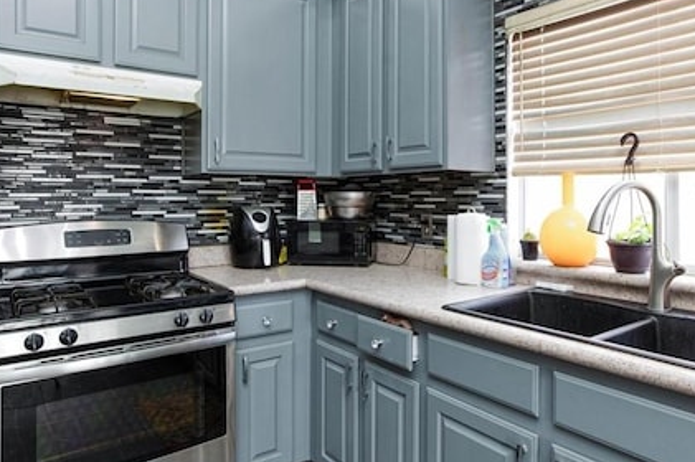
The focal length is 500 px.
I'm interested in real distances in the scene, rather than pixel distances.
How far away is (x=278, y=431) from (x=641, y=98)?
1.89 meters

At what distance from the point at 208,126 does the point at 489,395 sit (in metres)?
1.62

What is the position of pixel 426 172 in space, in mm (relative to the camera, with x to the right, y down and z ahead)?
(359, -266, 2223)

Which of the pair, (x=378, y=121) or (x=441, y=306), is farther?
(x=378, y=121)

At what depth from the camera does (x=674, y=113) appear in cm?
155

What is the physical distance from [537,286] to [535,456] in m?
0.69

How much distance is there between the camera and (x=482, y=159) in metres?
2.07

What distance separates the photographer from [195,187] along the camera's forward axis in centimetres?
255

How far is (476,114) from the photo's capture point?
2.04 metres

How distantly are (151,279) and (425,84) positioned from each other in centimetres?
139

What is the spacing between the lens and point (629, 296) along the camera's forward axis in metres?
1.63

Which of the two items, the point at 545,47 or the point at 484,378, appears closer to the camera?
the point at 484,378

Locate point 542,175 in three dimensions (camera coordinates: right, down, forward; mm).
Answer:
(793, -226, 1977)

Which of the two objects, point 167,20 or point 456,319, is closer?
point 456,319

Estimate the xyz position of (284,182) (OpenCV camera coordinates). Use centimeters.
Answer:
(-34, -28, 283)

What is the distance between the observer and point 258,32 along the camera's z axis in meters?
2.37

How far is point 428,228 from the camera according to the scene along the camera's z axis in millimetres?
2459

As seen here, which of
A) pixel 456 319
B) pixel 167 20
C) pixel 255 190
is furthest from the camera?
pixel 255 190

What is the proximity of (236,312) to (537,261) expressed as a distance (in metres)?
1.20

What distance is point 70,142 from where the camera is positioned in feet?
7.40

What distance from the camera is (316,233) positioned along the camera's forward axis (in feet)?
8.41

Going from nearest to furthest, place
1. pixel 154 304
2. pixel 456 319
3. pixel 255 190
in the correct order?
pixel 456 319 < pixel 154 304 < pixel 255 190

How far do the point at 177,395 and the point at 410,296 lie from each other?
0.89 metres
